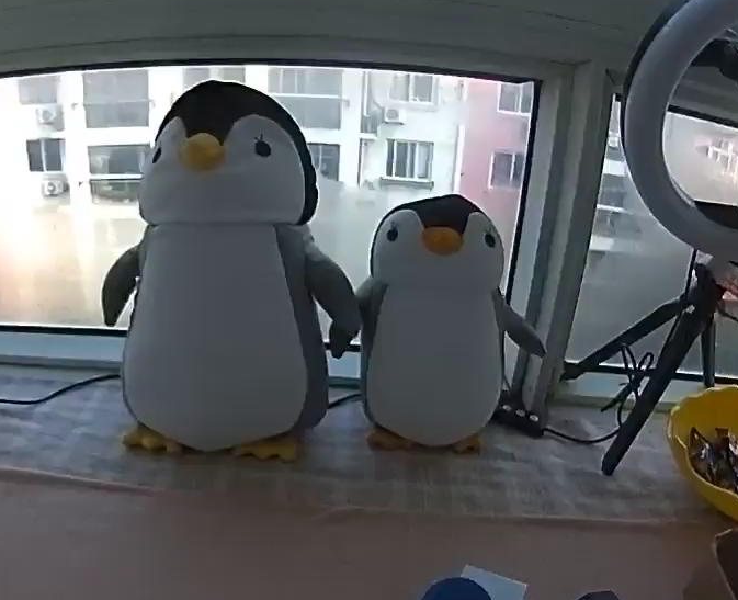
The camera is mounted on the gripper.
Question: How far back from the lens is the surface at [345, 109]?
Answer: The camera is 58.6 cm from the surface at [345, 109].

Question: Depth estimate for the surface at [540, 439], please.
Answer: 61.3 cm or so.

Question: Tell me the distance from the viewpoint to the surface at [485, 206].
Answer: Estimated at 62.4 cm.

